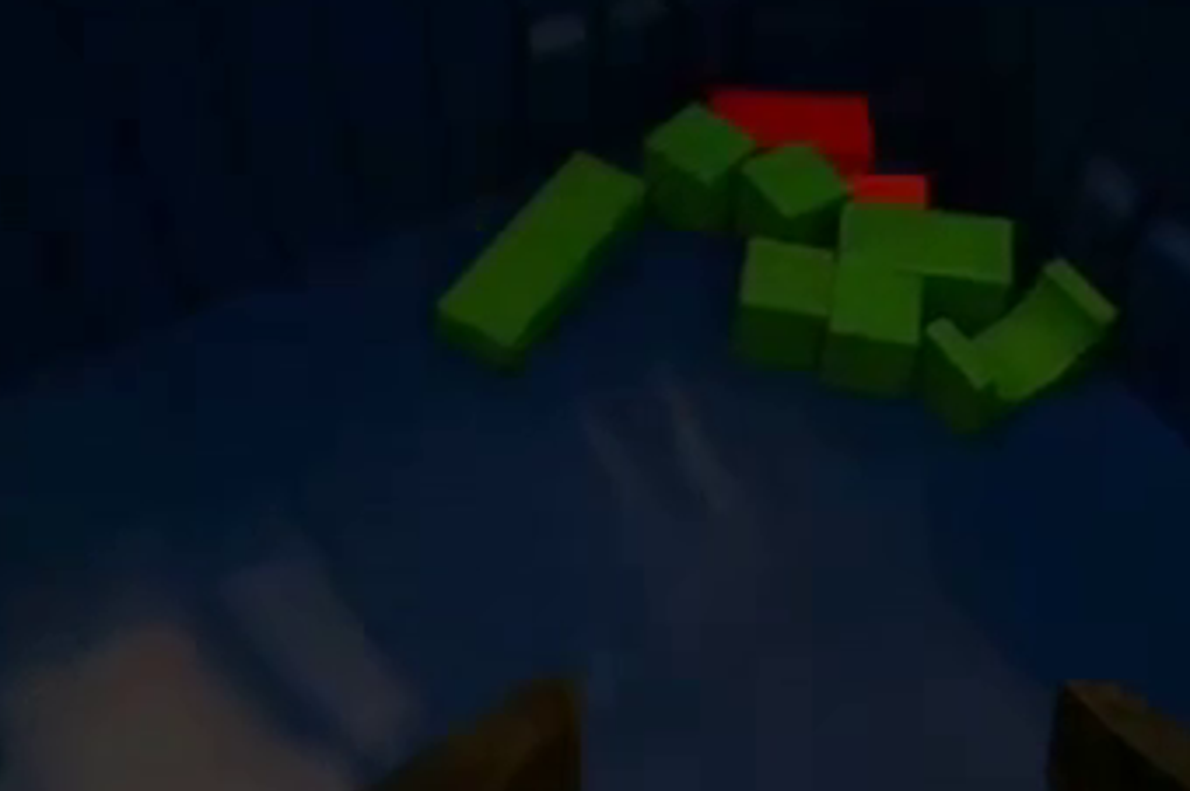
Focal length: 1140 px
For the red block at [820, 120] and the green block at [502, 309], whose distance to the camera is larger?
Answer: the red block
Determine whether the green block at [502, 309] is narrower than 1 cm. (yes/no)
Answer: no
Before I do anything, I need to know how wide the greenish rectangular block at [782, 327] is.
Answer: approximately 3.1 cm
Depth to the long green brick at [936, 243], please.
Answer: approximately 39.0 cm
